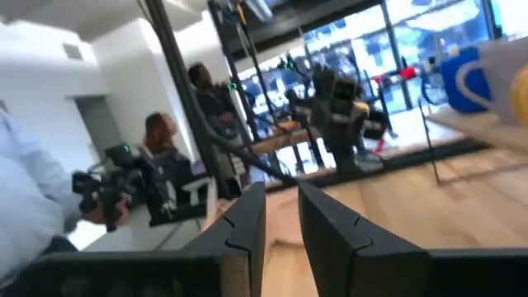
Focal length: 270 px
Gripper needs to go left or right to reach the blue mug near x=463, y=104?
right

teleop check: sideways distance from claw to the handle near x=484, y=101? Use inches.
right by 12.2 in

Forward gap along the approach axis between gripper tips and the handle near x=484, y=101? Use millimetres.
287 mm

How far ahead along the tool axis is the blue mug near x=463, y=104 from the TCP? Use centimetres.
32.0 cm

